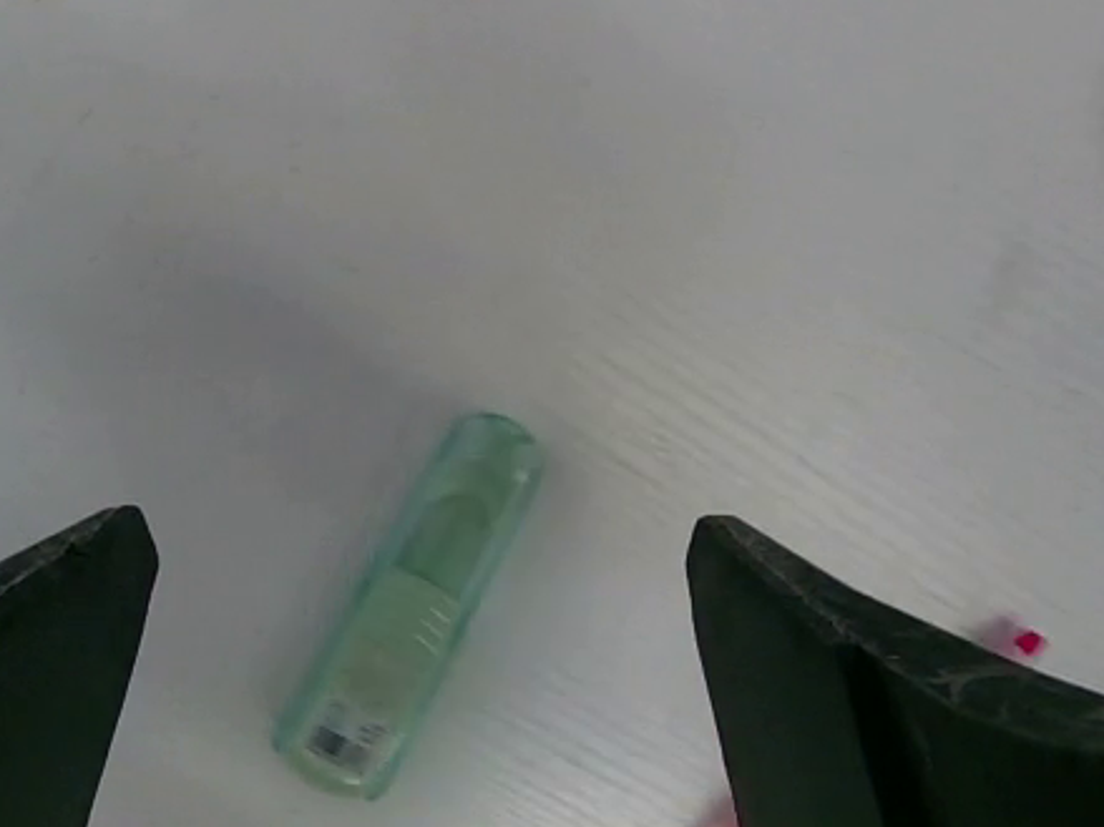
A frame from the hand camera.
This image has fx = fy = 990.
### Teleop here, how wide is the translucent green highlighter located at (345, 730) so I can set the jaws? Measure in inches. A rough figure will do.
Approximately 1 inch.

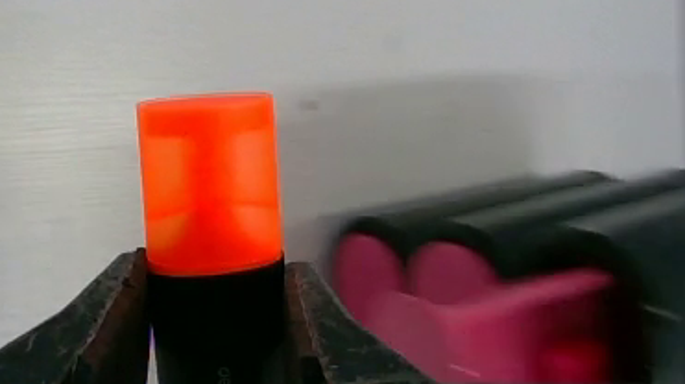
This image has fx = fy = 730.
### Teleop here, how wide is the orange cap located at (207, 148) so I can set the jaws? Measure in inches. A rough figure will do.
Approximately 1 inch.

